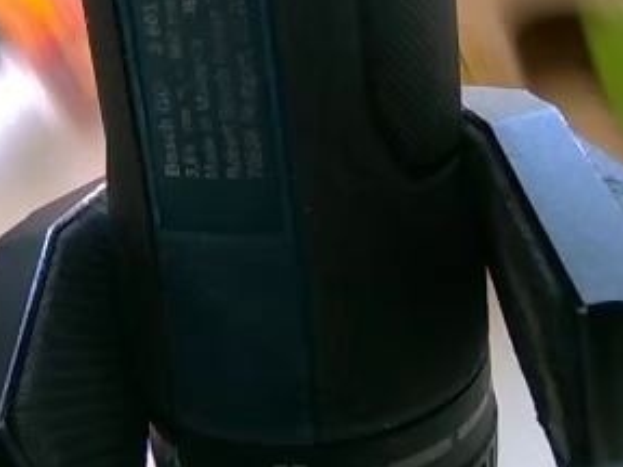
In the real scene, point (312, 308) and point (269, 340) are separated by 0.5 cm, point to point.
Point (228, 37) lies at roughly 6.6 cm from the camera.
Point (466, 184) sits 7.9 cm from the camera.
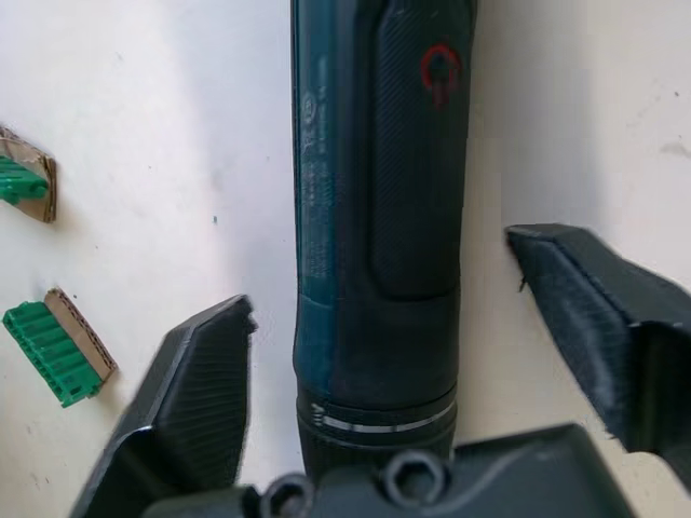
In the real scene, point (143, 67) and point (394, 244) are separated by 10.7 cm, point to point.
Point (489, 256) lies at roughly 10.6 cm from the camera.
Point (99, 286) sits 17.6 cm from the camera.
